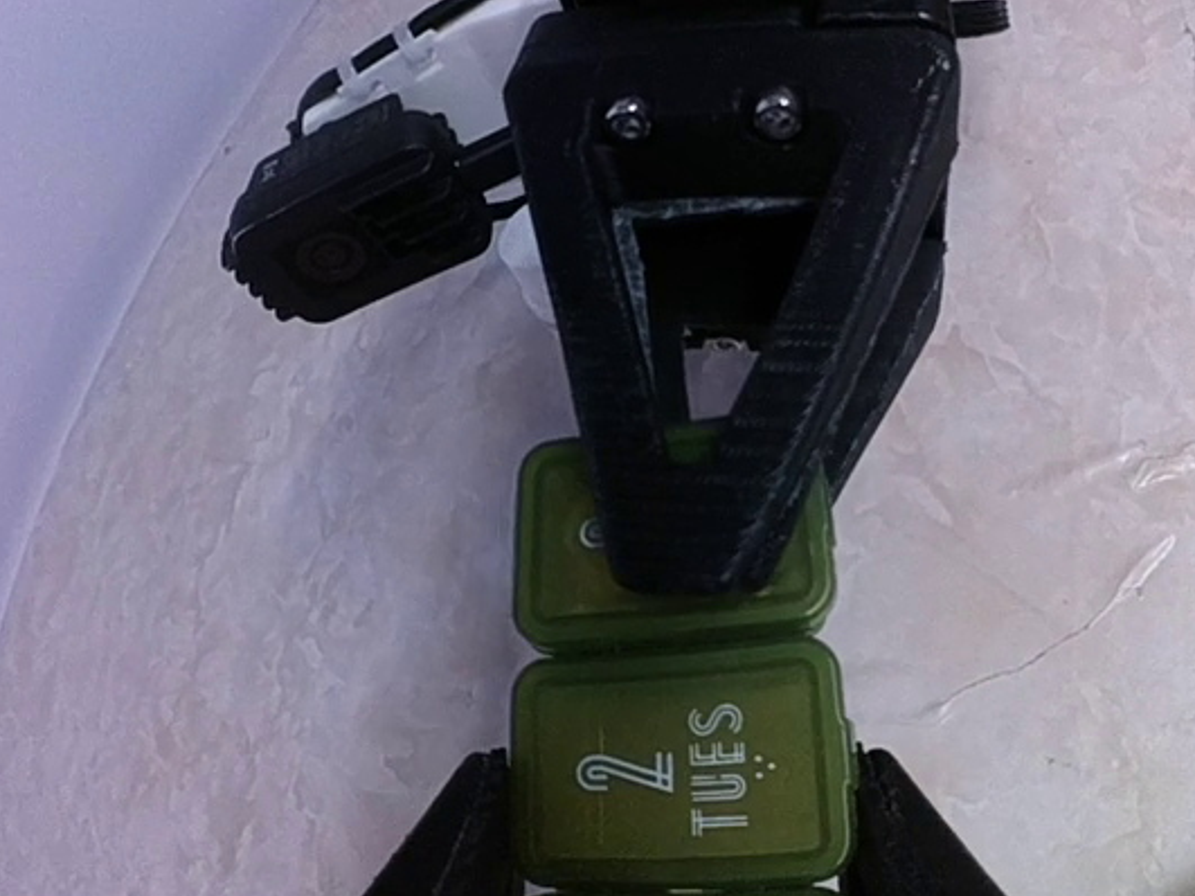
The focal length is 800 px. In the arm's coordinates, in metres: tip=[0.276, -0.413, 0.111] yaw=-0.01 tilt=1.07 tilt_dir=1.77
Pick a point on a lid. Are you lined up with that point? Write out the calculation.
Lid: at (683, 771)
Spot straight below the gripper: (678, 789)
Gap right in the image: about 0.006 m
Gap up in the image: about 0.001 m
Image right, in the arm's axes = (cos(yaw), sin(yaw)) = (cos(-0.01), sin(-0.01)) = (1.000, -0.010)
Image up, in the arm's axes = (-sin(yaw), cos(yaw)) = (0.010, 1.000)
Move = gap right * image right + gap up * image up = 0.006 * (1.000, -0.010) + 0.001 * (0.010, 1.000) = (0.006, 0.001) m
New position = tip + move = (0.276, -0.413) + (0.006, 0.001) = (0.282, -0.412) m
Distance to move = sqrt(0.006^2 + 0.001^2) = 0.006 m
Lined up (within 0.02 m)? 0.006 < 0.02, so yes
